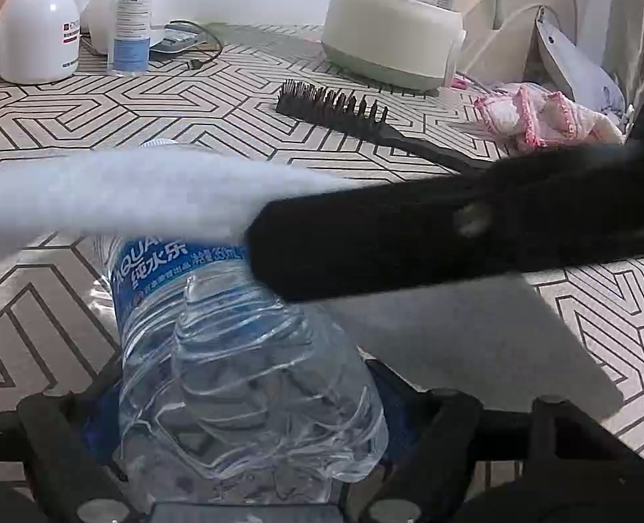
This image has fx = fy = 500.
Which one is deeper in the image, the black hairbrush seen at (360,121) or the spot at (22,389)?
The black hairbrush seen at (360,121)
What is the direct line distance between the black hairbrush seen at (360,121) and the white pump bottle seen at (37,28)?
About 0.279 meters
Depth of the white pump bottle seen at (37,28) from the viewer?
About 0.332 meters
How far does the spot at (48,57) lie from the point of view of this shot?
About 0.347 meters
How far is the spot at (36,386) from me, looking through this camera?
About 0.147 meters
